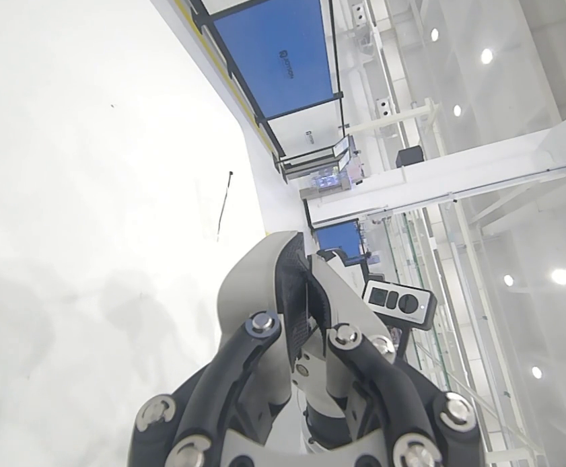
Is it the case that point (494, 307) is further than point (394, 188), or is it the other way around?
point (494, 307)

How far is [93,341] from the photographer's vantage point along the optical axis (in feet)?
0.709

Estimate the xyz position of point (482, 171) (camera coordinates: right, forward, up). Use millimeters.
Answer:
(1929, 2798, 588)

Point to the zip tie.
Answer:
(305, 290)

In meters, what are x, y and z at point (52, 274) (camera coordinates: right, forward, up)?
(-0.146, 0.200, -0.026)

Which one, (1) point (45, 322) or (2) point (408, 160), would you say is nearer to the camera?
(1) point (45, 322)

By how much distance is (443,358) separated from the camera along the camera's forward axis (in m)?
4.297

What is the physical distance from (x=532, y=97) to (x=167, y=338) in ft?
12.929

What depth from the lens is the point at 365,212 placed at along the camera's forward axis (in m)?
3.279

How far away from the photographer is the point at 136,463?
6.7 cm

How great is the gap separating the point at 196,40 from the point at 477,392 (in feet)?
17.422

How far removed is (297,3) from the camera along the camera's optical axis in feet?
5.740

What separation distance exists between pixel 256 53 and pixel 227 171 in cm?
181.0

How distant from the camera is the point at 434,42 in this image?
406.8 centimetres

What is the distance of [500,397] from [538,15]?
4.482 meters

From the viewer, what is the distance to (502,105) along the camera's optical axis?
126.49 inches

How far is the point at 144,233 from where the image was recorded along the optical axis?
29.5 centimetres

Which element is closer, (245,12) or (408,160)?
(245,12)
